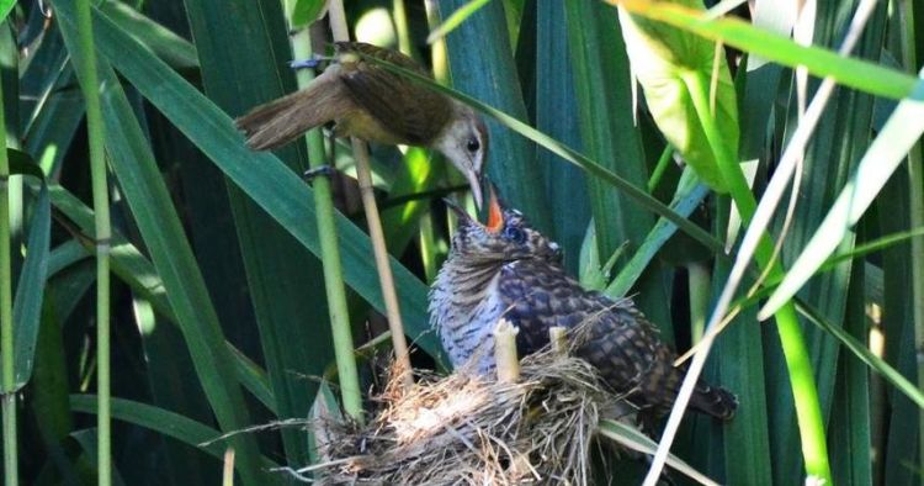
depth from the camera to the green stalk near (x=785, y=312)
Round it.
roughly 1.3 m
